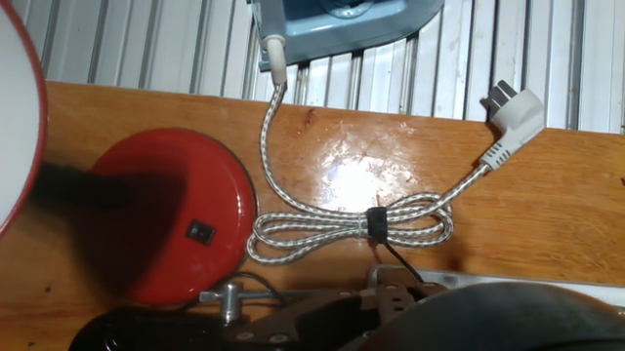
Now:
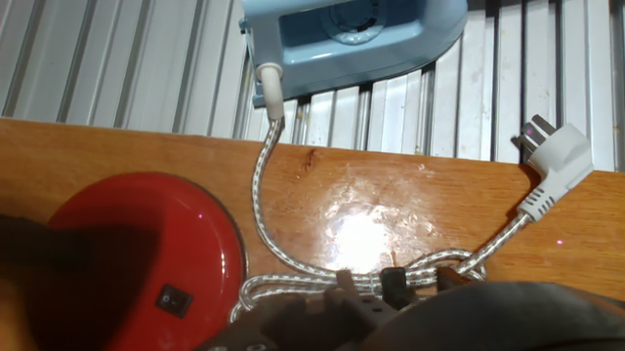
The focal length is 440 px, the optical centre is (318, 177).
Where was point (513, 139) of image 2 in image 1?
[481, 101]
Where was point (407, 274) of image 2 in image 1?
[388, 212]
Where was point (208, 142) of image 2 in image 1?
[221, 102]
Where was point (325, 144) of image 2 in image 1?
[322, 104]
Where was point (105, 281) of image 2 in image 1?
[143, 217]
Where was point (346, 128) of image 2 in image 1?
[340, 90]
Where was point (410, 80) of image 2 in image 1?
[396, 48]
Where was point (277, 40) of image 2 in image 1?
[281, 14]
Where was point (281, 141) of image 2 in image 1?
[284, 102]
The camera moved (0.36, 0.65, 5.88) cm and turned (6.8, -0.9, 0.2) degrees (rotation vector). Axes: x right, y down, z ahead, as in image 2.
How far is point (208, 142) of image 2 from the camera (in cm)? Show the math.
Same point in image 1: (221, 102)
Lens distortion: small
Corrected for the turn = (221, 102) rotated by (-6.8, 0.9, -0.2) degrees = (229, 155)
Parallax in x = 229 − 208 = 21 px
Pixels from centre = 229 − 318 = -89 px
Depth = (focal length × move right − pixels from centre × move ahead) / parallax = (440 × 0.36 − (-89) × 5.88) / 21 = (158.4 − (-523.32)) / 21 = 681.72 / 21 = 32.5 cm
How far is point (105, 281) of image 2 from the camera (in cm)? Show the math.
Same point in image 1: (143, 217)
Lens distortion: small
Corrected for the turn = (143, 217) rotated by (-6.8, 0.9, -0.2) degrees = (148, 271)
Parallax in x = 148 − 105 = 43 px
Pixels from centre = 148 − 318 = -170 px
Depth = (focal length × move right − pixels from centre × move ahead) / parallax = (440 × 0.36 − (-170) × 5.88) / 43 = (158.4 − (-999.6)) / 43 = 1158 / 43 = 26.9 cm
